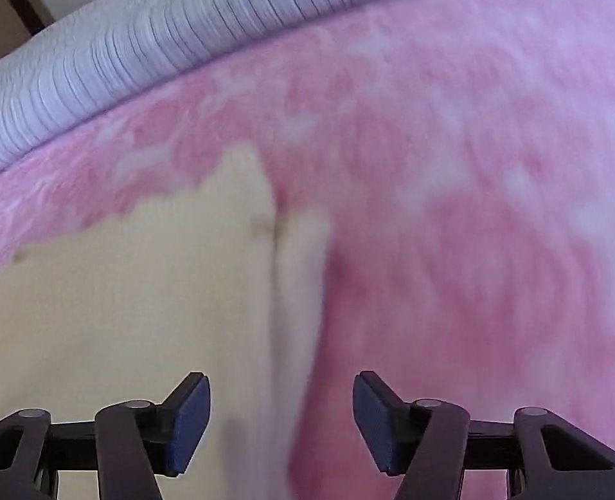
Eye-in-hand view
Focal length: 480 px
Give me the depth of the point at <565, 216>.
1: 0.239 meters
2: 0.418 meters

1

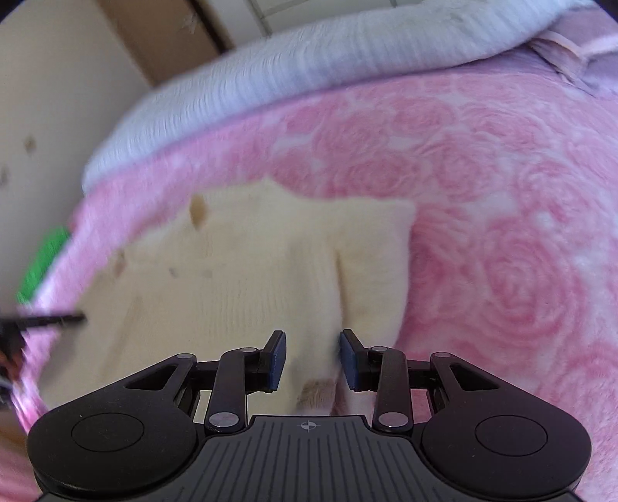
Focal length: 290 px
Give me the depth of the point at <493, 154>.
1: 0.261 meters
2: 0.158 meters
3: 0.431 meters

1

